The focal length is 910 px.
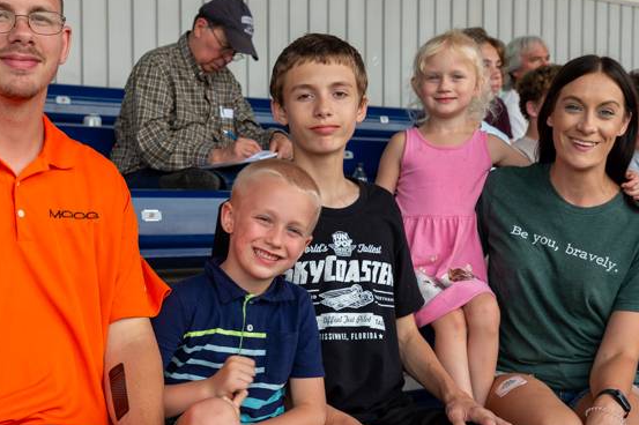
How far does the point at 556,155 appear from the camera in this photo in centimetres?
234

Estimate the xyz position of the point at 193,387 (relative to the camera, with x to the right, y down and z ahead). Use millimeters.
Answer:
(-222, 309, 1598)

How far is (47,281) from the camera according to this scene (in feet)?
4.85

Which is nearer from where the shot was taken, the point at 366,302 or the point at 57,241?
the point at 57,241

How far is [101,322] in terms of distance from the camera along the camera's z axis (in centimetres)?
156

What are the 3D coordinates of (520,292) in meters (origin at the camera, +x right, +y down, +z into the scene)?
(0.49, 0.19, 2.24)

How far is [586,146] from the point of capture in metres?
2.22

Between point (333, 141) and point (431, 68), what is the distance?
0.71 meters

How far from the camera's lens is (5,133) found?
5.01 feet

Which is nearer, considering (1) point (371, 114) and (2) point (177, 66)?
(2) point (177, 66)

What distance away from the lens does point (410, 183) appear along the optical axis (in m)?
2.56

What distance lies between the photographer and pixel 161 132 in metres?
3.35

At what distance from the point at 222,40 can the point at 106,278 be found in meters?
2.19

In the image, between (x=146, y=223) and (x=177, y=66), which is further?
(x=177, y=66)

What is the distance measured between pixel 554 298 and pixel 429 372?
41 cm

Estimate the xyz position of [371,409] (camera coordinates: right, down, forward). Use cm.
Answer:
(11, 41, 192)

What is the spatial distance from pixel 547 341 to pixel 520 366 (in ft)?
0.29

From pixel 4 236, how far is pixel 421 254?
1.25m

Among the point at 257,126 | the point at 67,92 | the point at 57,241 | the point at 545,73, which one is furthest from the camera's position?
the point at 67,92

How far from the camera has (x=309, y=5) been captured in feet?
20.0

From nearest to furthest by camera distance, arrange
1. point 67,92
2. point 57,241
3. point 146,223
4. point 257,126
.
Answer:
point 57,241
point 146,223
point 257,126
point 67,92

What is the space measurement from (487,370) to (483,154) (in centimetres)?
73

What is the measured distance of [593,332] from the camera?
2175 millimetres
